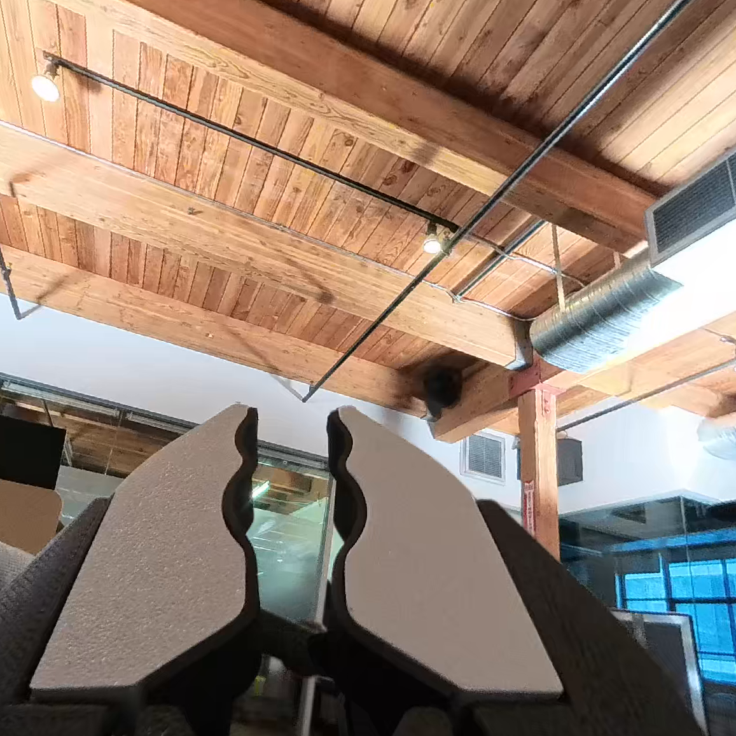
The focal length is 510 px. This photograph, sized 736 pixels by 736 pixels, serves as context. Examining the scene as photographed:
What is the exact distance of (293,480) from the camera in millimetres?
4396

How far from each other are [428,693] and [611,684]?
0.02 metres

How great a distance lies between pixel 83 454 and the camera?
12.408 ft

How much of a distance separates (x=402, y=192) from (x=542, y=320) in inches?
43.94

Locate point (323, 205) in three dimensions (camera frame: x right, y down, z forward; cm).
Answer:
(-32.3, -99.6, 342.6)

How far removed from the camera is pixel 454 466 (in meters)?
5.07

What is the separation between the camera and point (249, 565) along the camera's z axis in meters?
0.07

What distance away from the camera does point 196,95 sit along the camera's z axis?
281.6 cm

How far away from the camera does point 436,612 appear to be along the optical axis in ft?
0.23

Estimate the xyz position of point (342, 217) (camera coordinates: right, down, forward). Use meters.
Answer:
(-0.207, -0.937, 3.498)

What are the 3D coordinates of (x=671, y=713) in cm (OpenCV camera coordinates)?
(3.6, 4.2, 6.1)

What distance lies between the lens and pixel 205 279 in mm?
4097

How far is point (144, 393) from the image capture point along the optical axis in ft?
13.08

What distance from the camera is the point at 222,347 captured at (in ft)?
14.38
